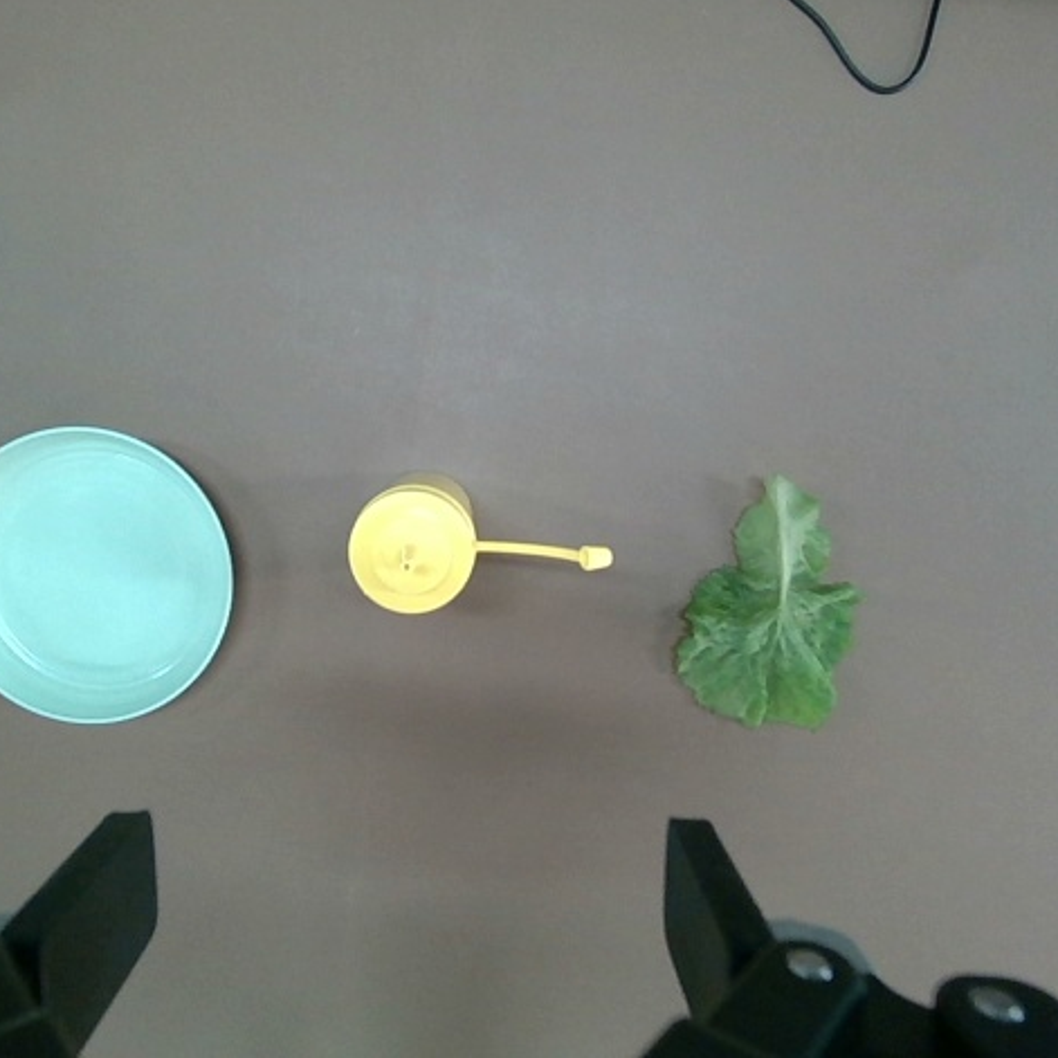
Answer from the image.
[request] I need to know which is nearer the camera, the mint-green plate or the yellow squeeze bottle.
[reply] Pretty sure it's the yellow squeeze bottle.
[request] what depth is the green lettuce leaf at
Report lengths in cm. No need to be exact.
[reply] It's roughly 57 cm from the lens.
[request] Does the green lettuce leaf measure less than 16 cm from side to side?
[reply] yes
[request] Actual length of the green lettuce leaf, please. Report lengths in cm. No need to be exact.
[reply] Estimated 16 cm.
